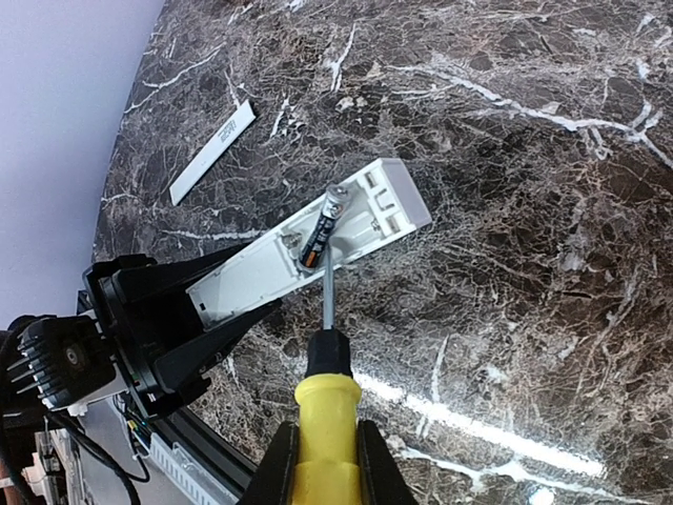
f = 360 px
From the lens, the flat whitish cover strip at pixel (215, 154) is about 35.6 cm away.
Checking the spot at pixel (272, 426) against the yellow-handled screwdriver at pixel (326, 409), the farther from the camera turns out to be the spot at pixel (272, 426).
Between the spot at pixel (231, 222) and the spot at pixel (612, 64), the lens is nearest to the spot at pixel (612, 64).
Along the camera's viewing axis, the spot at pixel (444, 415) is 20.8 cm out.
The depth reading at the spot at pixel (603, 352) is 15.7 cm.
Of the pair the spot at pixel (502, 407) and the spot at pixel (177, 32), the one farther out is the spot at pixel (177, 32).
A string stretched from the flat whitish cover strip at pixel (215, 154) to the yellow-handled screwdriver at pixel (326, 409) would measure 32.7 cm.
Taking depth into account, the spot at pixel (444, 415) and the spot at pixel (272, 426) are 15.3 cm apart.
